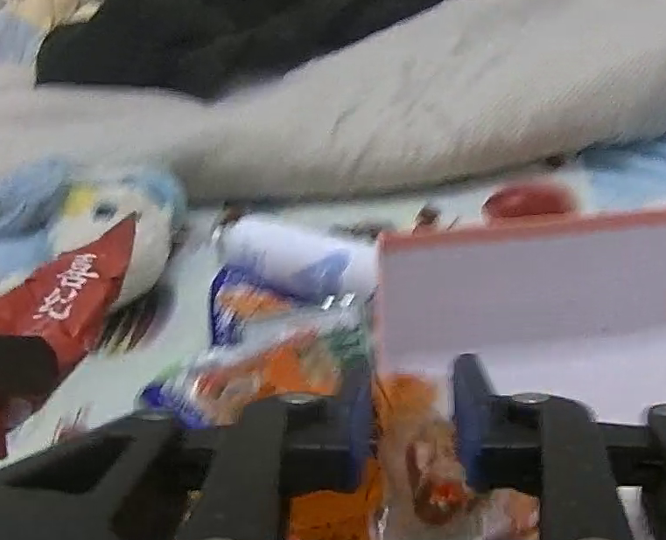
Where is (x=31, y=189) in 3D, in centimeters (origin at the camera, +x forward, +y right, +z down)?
(54.9, -27.9, -6.9)

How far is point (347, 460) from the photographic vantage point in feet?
0.291

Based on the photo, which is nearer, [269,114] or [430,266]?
[430,266]

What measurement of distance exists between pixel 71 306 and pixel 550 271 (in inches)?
13.26

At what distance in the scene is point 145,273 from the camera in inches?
22.05

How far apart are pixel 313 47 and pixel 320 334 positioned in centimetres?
46.3

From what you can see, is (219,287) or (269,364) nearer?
(269,364)

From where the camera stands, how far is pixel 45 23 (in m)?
1.262

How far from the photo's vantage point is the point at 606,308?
466 mm

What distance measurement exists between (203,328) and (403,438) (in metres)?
0.437

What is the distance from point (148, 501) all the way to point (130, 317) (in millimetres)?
529

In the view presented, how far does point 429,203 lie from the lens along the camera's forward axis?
650 millimetres

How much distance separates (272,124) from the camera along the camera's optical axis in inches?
26.37

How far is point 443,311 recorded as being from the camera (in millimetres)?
476

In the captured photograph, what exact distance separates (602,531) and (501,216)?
0.577 metres

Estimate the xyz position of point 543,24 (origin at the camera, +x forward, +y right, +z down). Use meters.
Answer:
(0.762, 0.268, -0.316)

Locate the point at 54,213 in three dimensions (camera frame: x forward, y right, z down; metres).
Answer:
(0.550, -0.254, -0.047)

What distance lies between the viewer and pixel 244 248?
0.566 m

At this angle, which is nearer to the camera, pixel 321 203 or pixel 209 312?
pixel 209 312

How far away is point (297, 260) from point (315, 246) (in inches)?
0.77

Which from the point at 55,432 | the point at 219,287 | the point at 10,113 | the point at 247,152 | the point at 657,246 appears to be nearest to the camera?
the point at 657,246

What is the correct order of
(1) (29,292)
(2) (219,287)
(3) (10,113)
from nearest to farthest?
1. (1) (29,292)
2. (2) (219,287)
3. (3) (10,113)

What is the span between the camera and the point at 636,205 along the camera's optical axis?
1.956 ft
